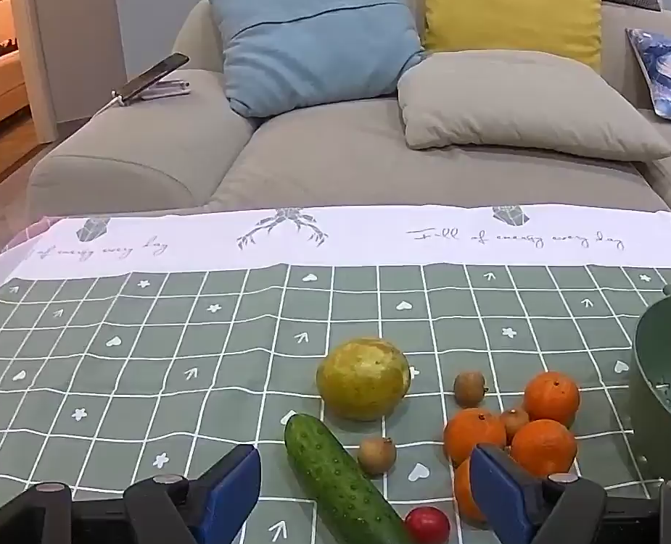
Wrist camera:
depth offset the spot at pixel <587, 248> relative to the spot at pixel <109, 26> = -176.5 cm
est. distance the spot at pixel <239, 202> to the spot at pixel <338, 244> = 21.3 cm
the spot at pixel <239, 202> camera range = 78.0 cm
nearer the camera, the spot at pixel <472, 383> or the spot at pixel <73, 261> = the spot at pixel <472, 383>
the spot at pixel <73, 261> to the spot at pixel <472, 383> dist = 52.5 cm
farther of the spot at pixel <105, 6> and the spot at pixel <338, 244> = the spot at pixel <105, 6>
